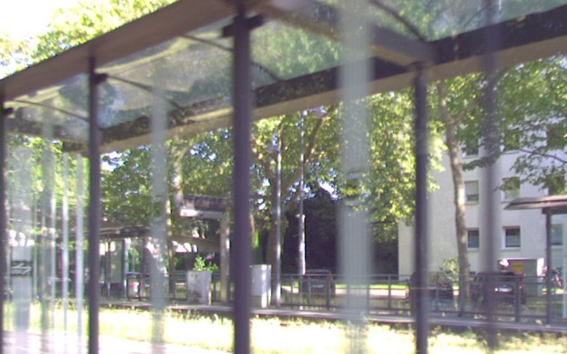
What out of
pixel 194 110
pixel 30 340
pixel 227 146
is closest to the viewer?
pixel 227 146

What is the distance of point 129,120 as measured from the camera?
690 cm

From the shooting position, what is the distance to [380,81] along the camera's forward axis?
2.86m

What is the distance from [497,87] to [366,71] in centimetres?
61

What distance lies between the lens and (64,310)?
698 cm

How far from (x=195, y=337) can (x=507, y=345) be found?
5.98 metres

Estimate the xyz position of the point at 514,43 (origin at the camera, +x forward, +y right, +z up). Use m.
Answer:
(2.40, 0.78, 0.44)

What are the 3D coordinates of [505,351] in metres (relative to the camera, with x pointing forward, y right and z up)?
(11.64, 3.78, -2.87)

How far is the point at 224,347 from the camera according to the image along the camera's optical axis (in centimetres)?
1251

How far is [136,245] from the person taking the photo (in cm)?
384

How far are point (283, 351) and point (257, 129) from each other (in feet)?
28.2

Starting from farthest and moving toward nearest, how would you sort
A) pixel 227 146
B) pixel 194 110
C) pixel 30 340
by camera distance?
1. pixel 30 340
2. pixel 194 110
3. pixel 227 146

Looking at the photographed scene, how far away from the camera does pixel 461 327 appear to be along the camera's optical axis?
13.2m

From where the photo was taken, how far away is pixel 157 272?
3819 millimetres

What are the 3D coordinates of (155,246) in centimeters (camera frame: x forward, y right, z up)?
(386, -67, -36)

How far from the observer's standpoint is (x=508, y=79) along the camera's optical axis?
7.79 ft

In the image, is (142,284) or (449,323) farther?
(449,323)

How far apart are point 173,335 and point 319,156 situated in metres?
23.0

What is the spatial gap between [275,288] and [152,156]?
663 inches

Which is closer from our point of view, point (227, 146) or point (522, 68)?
point (522, 68)

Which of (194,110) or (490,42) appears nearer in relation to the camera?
(490,42)

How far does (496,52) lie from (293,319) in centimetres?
1459

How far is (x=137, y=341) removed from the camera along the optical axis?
14.2 m
